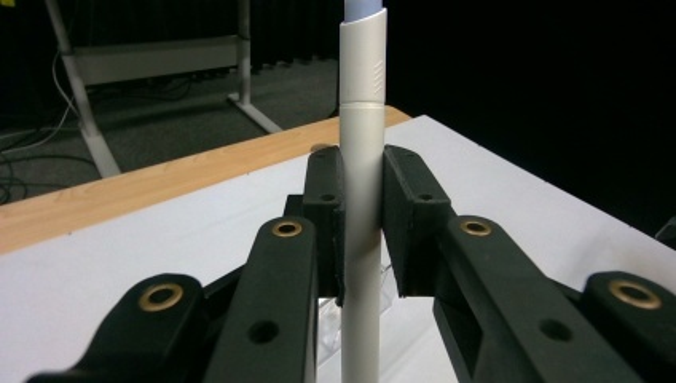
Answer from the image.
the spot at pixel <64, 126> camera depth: 165.2 centimetres
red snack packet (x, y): can't see any red snack packet
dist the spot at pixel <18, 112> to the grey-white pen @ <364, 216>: 196.4 centimetres
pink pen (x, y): can't see any pink pen
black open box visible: false
